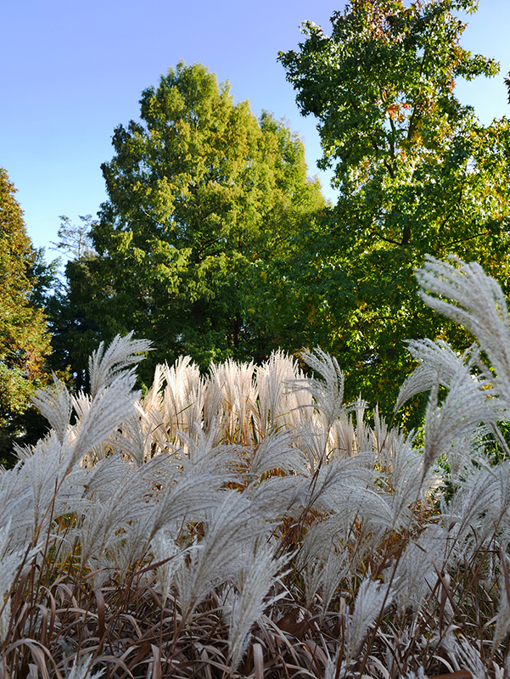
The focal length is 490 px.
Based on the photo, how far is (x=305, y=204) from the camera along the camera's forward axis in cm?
1991

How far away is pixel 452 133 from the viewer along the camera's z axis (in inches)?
403

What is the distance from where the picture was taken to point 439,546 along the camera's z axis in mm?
1472

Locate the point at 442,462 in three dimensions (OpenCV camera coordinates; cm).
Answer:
(92, 60, 242)

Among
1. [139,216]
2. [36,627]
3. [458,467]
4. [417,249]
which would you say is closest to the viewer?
[36,627]

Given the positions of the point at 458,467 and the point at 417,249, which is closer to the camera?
the point at 458,467

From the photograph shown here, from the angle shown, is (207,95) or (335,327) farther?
(207,95)

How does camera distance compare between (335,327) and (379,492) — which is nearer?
(379,492)

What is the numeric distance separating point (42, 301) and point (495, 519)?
25.0 meters

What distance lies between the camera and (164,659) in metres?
1.20

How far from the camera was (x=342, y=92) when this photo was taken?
9.75 meters

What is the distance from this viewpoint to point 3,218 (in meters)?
19.3

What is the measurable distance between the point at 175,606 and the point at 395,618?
0.86 meters

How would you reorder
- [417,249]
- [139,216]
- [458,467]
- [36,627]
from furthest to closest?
[139,216]
[417,249]
[458,467]
[36,627]

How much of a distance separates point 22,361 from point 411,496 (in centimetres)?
1963

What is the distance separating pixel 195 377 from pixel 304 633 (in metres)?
2.33

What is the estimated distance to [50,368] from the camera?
20.7 meters

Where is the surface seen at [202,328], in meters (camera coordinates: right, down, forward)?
(-1.93, -0.42, 18.09)

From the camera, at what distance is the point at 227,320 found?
19234 millimetres

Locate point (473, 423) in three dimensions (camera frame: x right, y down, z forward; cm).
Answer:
(42, 16, 95)

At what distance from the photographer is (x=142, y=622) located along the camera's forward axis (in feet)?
4.74

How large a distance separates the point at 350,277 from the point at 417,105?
4491 millimetres

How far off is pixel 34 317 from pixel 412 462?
19552mm
